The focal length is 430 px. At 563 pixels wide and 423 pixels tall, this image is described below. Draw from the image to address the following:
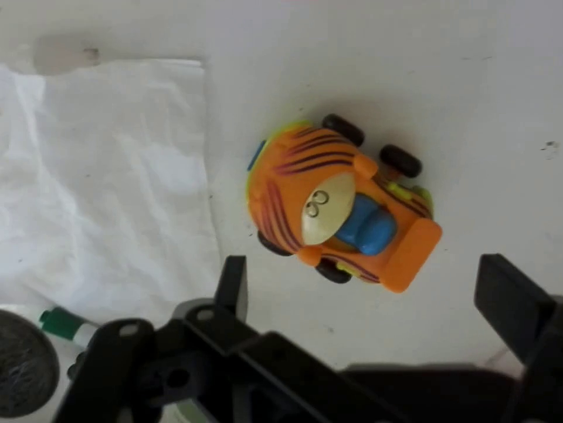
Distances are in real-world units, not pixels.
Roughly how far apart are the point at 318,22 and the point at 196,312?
0.733 ft

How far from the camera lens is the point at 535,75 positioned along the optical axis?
28.1 cm

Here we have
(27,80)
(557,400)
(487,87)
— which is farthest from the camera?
(487,87)

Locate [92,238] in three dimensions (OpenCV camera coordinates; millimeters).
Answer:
(-128, 19, 293)

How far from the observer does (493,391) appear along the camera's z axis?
8.8cm

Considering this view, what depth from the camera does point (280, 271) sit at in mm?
314

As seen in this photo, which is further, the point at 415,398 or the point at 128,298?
the point at 128,298

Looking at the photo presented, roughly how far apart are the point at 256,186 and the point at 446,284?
16.5 cm

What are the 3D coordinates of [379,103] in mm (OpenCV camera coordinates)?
(65, -72, 286)

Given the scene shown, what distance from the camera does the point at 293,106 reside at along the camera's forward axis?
0.29 meters

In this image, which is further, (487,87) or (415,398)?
(487,87)

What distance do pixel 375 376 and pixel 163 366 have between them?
0.174ft

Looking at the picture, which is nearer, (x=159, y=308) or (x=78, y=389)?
(x=78, y=389)

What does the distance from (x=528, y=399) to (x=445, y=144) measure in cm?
23.9

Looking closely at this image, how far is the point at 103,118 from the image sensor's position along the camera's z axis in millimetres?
272

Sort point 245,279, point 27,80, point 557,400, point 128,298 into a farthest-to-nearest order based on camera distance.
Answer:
point 128,298 > point 27,80 > point 245,279 > point 557,400

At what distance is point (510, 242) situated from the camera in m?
0.31

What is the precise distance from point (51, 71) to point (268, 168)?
0.15 m

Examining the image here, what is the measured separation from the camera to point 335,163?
0.24 metres

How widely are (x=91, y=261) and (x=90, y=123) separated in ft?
0.32

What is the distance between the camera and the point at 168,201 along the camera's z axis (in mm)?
292

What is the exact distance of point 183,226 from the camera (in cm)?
29.8

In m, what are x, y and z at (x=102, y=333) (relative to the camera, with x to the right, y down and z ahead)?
(-0.044, 0.030, 0.106)
